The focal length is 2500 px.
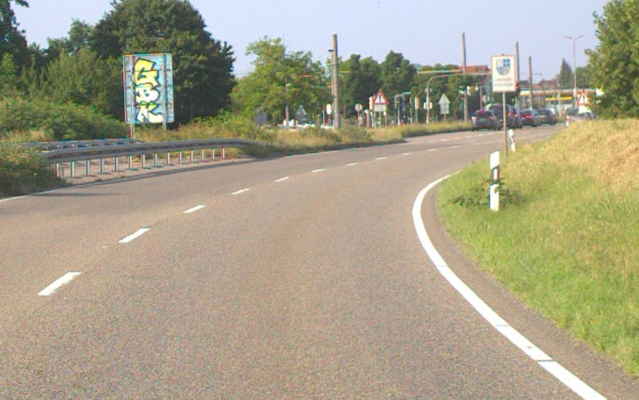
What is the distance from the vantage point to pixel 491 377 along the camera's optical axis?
48.5 feet

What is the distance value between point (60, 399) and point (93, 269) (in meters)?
10.5

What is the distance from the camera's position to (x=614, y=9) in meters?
72.3

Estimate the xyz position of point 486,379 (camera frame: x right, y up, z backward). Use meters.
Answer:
(0.98, -1.05, -14.78)

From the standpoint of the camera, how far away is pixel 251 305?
19944mm

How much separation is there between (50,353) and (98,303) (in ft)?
13.2

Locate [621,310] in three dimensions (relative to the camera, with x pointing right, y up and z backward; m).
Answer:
(2.12, -0.77, -17.61)

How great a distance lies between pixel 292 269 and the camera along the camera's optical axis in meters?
24.6

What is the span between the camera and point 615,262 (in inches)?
877

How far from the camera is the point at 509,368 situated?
15246 millimetres

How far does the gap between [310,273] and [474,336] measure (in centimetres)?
647

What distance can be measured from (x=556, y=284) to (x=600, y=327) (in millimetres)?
3701

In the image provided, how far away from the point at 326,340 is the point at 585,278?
14.0 feet

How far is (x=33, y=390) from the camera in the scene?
13.8m

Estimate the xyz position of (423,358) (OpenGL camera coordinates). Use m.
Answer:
(0.65, -0.99, -15.83)

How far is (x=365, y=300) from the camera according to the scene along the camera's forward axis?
67.2 ft

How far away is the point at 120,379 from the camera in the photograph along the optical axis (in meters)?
14.4

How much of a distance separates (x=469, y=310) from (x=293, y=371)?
15.8ft
